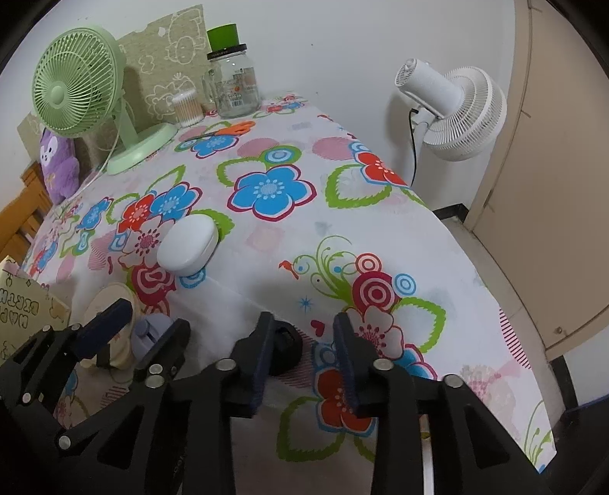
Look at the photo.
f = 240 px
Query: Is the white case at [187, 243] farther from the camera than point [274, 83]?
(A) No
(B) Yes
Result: (A) No
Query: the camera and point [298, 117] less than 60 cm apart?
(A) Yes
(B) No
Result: (A) Yes
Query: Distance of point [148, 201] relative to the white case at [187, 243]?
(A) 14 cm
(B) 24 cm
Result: (A) 14 cm
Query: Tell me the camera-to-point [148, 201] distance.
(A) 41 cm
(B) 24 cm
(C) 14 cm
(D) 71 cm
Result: (B) 24 cm
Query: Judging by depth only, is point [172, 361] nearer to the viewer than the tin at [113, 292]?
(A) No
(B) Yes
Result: (B) Yes
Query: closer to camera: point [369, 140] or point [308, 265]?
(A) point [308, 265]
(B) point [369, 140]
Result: (A) point [308, 265]
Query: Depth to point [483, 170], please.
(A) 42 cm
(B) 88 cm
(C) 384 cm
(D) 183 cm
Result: (B) 88 cm
